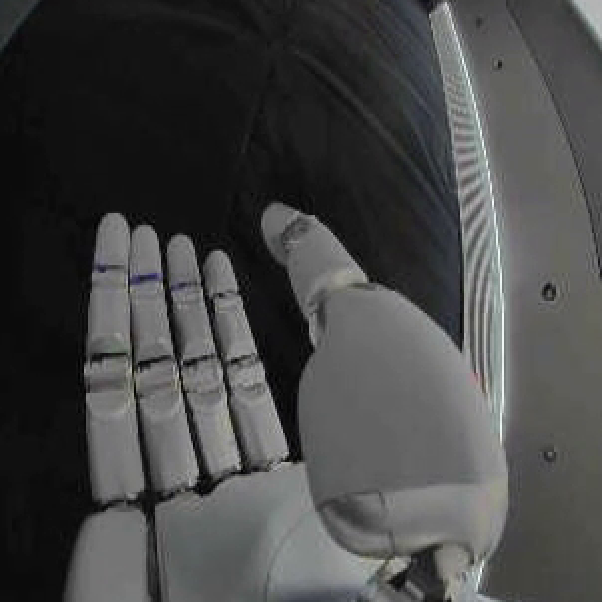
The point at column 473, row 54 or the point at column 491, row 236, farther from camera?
The point at column 473, row 54.

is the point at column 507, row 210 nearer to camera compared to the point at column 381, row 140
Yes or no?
No.

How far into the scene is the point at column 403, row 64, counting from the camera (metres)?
1.45 m.

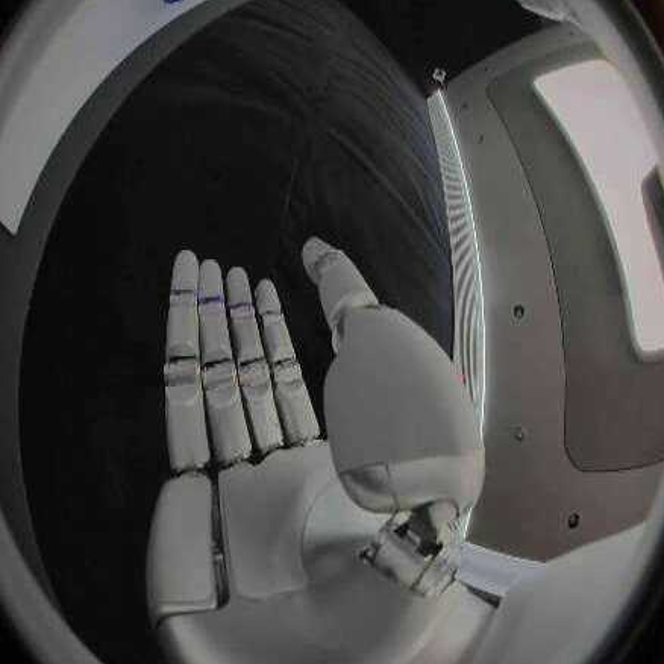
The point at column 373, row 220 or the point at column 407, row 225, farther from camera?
The point at column 407, row 225.

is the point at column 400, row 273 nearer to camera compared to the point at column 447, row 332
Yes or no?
Yes.

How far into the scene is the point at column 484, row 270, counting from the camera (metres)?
1.36 m.

